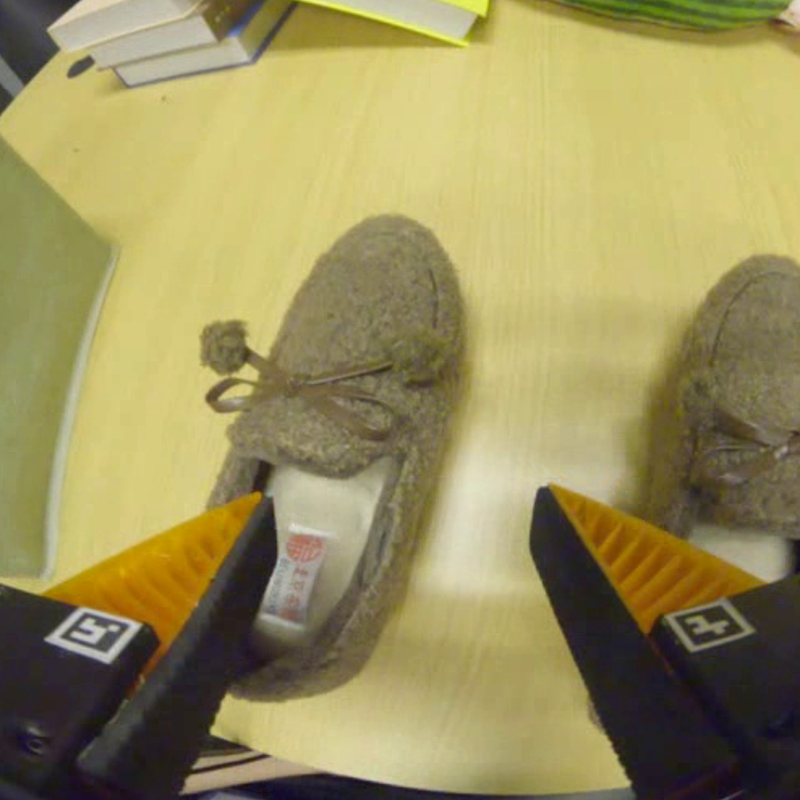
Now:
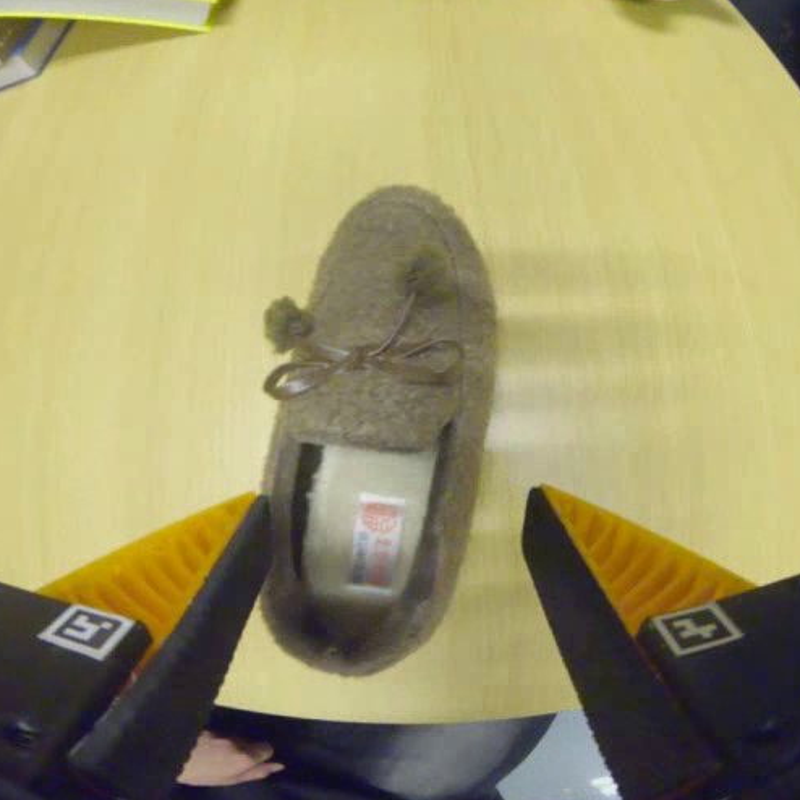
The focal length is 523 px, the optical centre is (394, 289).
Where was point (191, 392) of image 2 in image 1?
[501, 466]
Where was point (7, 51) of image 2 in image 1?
[224, 28]
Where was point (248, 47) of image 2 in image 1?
[527, 71]
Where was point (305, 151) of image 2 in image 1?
[625, 196]
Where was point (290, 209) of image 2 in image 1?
[620, 261]
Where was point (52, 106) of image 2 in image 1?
[276, 97]
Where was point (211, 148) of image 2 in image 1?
[510, 175]
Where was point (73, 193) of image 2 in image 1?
[323, 200]
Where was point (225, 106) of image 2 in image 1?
[518, 130]
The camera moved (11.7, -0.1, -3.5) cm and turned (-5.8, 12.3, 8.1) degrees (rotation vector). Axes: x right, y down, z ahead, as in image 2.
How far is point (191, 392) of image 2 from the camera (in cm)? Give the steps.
In image 1: (501, 466)
Lens distortion: too large to triangulate
Depth ~ 25.7 cm
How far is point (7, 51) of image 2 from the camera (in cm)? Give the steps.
In image 1: (224, 28)
Lens distortion: too large to triangulate
Depth ~ 36.1 cm
